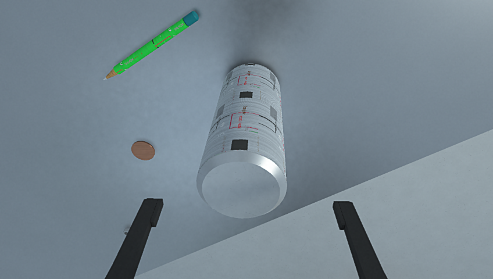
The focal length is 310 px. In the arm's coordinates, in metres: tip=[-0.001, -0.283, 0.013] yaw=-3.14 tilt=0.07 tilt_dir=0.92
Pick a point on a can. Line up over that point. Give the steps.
Can: pixel (245, 146)
Spot straight below the gripper: (250, 167)
Error right in the picture ≈ -0.004 m
Error up in the picture ≈ 0.007 m
Picture right, in the arm's axes = (cos(yaw), sin(yaw)) = (cos(-3.14), sin(-3.14)) = (-1.000, -0.002)
Picture up, in the arm's axes = (-sin(yaw), cos(yaw)) = (0.002, -1.000)
Move = error right * picture right + error up * picture up = -0.004 * (-1.000, -0.002) + 0.007 * (0.002, -1.000) = (0.004, -0.007) m
Goal = tip + move = (-0.001, -0.283) + (0.004, -0.007) = (0.003, -0.290) m
Length of the move = sqrt(0.004^2 + (-0.007)^2) = 0.008 m
Lined up to begin with (within 0.02 m)? 0.008 < 0.02, so yes
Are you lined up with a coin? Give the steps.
Coin: pixel (143, 150)
Spot straight below the gripper: (250, 167)
Error right in the picture ≈ -0.121 m
Error up in the picture ≈ -0.095 m (measured parallel to the ground, though from here the point appears above the landing spot)
Picture right, in the arm's axes = (cos(yaw), sin(yaw)) = (cos(-3.14), sin(-3.14)) = (-1.000, -0.002)
Picture up, in the arm's axes = (-sin(yaw), cos(yaw)) = (0.002, -1.000)
Move = error right * picture right + error up * picture up = -0.121 * (-1.000, -0.002) + (-0.095) * (0.002, -1.000) = (0.121, 0.095) m
Goal = tip + move = (-0.001, -0.283) + (0.121, 0.095) = (0.120, -0.188) m
Length of the move = sqrt(0.121^2 + 0.095^2) = 0.154 m
Lined up (within 0.02 m)? 0.154 >= 0.02, so no
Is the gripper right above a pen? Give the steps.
Pen: pixel (154, 44)
Spot straight below the gripper: (250, 167)
Error right in the picture ≈ -0.087 m
Error up in the picture ≈ 0.023 m
Picture right, in the arm's axes = (cos(yaw), sin(yaw)) = (cos(-3.14), sin(-3.14)) = (-1.000, -0.002)
Picture up, in the arm's axes = (-sin(yaw), cos(yaw)) = (0.002, -1.000)
Move = error right * picture right + error up * picture up = -0.087 * (-1.000, -0.002) + 0.023 * (0.002, -1.000) = (0.087, -0.023) m
Goal = tip + move = (-0.001, -0.283) + (0.087, -0.023) = (0.086, -0.306) m
Length of the move = sqrt(0.087^2 + (-0.023)^2) = 0.090 m
Lined up (within 0.02 m)? 0.090 >= 0.02, so no
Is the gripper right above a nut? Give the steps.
Nut: pixel (125, 231)
Spot straight below the gripper: (250, 167)
Error right in the picture ≈ -0.169 m
Error up in the picture ≈ -0.230 m
Picture right, in the arm's axes = (cos(yaw), sin(yaw)) = (cos(-3.14), sin(-3.14)) = (-1.000, -0.002)
Picture up, in the arm's axes = (-sin(yaw), cos(yaw)) = (0.002, -1.000)
Move = error right * picture right + error up * picture up = -0.169 * (-1.000, -0.002) + (-0.230) * (0.002, -1.000) = (0.169, 0.230) m
Goal = tip + move = (-0.001, -0.283) + (0.169, 0.230) = (0.168, -0.053) m
Length of the move = sqrt(0.169^2 + 0.230^2) = 0.285 m
Lined up (within 0.02 m)? 0.285 >= 0.02, so no
